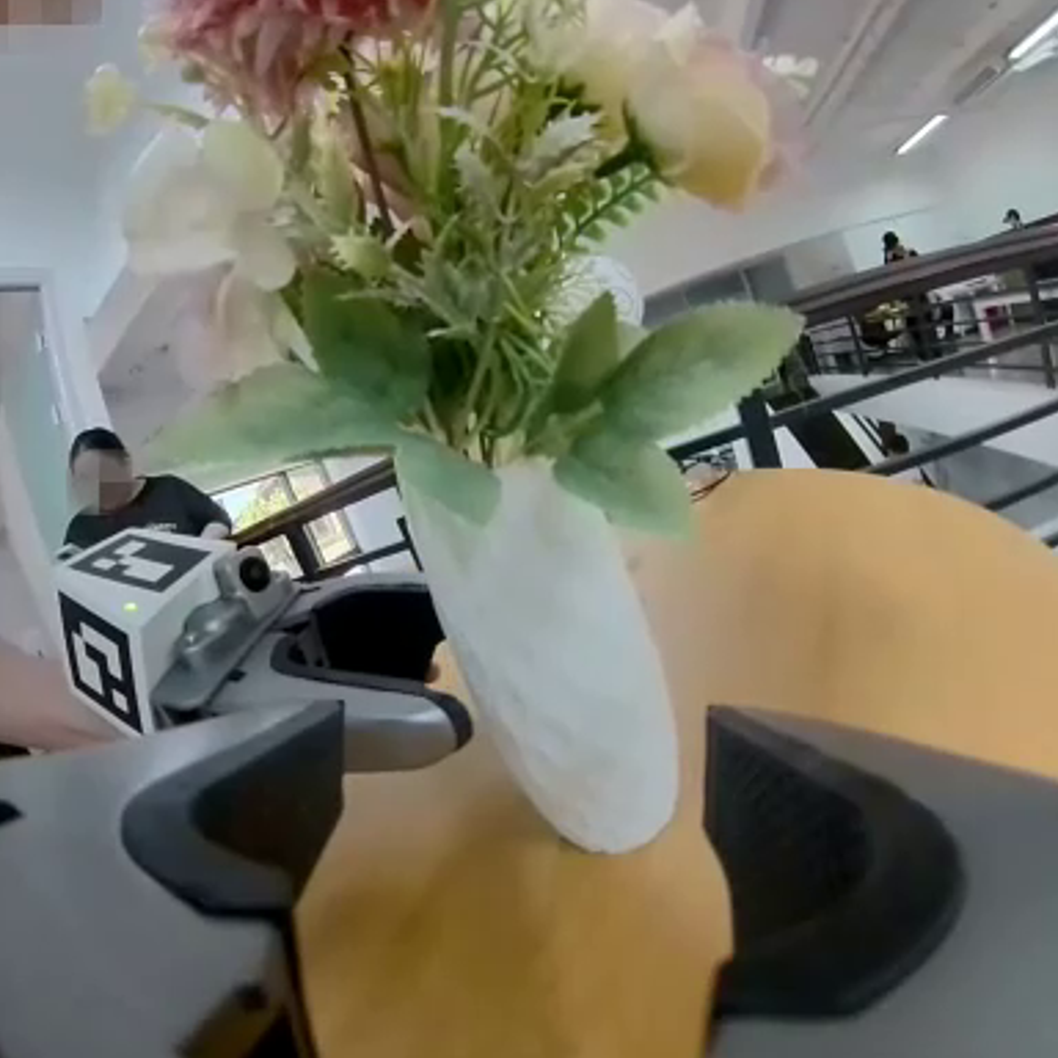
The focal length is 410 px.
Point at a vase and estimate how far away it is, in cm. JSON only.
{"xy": [533, 593], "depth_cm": 13.1}
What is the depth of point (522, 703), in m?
0.140
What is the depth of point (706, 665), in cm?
25.3
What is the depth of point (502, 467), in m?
0.125
